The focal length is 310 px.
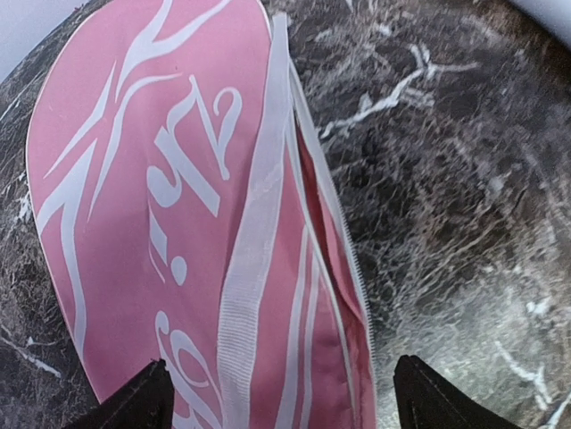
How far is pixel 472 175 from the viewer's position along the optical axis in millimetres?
156

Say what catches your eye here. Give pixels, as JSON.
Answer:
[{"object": "white strap", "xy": [251, 269]}]

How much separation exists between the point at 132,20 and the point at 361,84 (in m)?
0.20

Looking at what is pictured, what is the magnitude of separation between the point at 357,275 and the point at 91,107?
0.21 meters

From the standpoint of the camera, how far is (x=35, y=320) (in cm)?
17.3

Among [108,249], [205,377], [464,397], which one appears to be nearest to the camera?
[464,397]

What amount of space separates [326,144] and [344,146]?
0.01 meters

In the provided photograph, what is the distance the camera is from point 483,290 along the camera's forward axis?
5.47 inches

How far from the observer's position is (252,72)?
163mm

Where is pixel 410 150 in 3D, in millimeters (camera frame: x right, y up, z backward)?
(78, 38, -165)

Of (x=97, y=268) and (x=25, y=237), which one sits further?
(x=25, y=237)

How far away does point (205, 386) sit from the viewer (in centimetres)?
13.2

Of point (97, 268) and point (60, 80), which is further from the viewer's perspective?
point (60, 80)

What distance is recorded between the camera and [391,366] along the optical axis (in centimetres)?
13.7

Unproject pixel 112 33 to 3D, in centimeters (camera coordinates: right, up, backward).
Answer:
(-14.3, 15.8, -20.7)

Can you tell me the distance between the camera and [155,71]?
0.17 meters

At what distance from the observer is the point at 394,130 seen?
169mm

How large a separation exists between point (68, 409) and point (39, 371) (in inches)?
1.51
